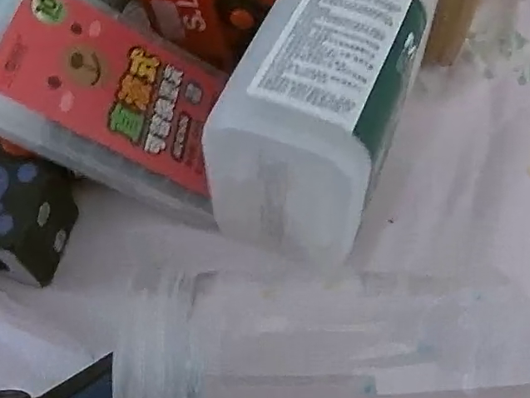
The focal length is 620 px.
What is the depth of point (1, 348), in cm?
16.0
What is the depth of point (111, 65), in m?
0.169
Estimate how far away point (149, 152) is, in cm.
17.0
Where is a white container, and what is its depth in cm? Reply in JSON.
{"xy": [299, 132], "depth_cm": 13.6}
